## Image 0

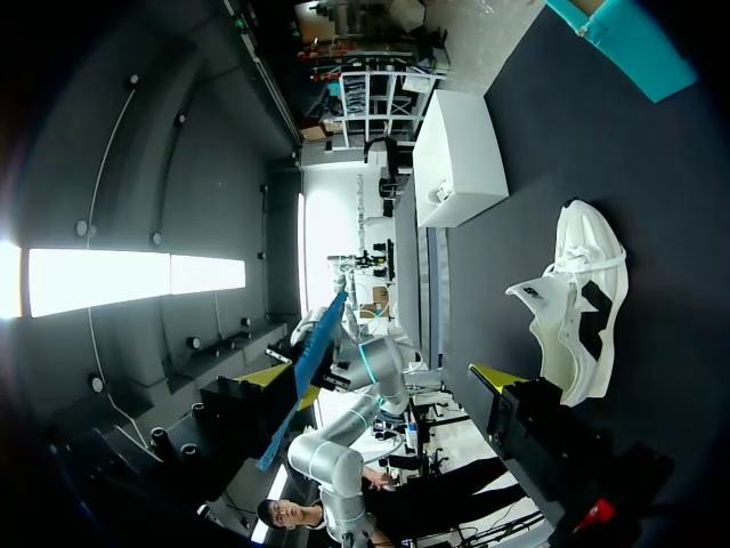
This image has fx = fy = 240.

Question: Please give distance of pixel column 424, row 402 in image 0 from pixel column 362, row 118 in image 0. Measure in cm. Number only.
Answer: 420

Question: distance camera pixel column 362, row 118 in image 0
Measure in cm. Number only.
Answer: 329

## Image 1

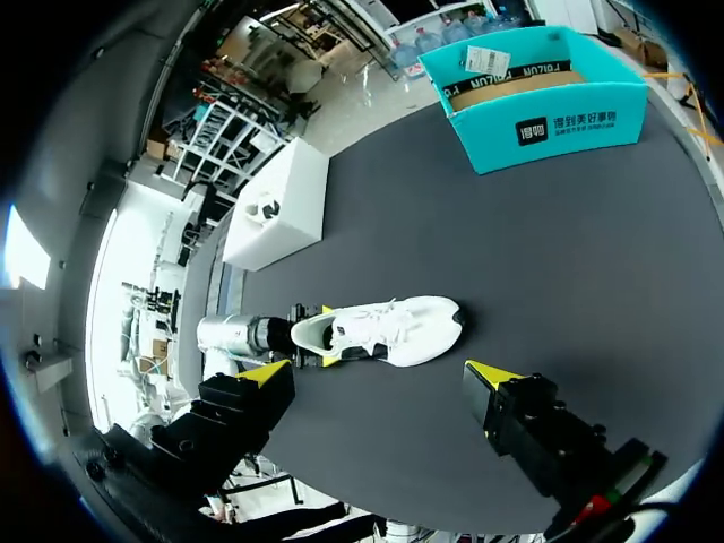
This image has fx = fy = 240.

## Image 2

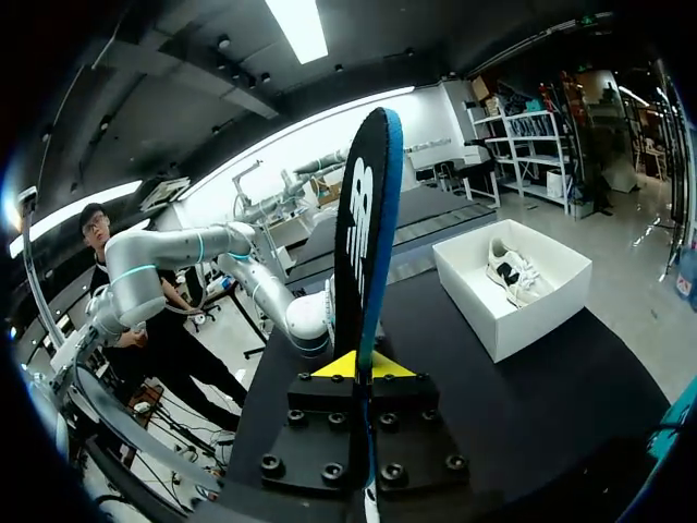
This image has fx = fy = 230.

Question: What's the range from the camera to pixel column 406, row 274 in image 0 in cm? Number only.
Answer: 209

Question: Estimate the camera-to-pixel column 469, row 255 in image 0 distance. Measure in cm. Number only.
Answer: 74

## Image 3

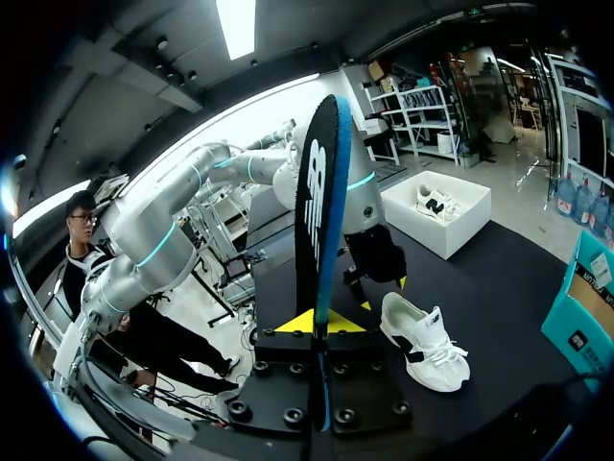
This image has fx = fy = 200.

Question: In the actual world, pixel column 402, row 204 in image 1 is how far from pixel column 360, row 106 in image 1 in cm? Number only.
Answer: 243

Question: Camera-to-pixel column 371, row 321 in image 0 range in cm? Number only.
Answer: 454

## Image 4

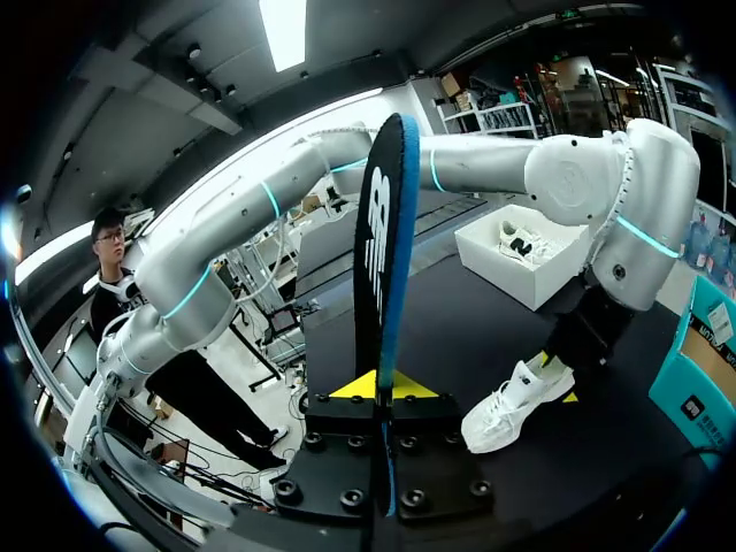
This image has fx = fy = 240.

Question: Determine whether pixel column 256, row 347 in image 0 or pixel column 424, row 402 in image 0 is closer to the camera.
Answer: pixel column 424, row 402 in image 0

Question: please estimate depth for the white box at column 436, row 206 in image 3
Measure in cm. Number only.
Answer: 72

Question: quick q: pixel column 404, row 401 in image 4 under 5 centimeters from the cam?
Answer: No.

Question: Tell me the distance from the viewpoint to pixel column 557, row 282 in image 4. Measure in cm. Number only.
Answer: 56

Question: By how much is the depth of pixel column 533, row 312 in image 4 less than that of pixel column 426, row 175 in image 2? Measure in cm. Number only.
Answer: 291

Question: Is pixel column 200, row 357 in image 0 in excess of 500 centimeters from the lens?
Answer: No.

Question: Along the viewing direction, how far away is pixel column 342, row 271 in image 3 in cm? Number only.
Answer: 75

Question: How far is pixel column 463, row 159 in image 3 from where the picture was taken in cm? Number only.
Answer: 251

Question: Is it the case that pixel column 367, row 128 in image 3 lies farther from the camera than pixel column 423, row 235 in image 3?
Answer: Yes.

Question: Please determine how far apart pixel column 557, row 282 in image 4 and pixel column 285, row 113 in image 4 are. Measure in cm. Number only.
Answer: 482

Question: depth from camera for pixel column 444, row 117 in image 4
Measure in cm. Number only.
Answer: 400

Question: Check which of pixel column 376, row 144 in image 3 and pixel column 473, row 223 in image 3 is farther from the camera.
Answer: pixel column 376, row 144 in image 3

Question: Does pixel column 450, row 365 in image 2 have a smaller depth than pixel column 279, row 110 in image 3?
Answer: Yes.

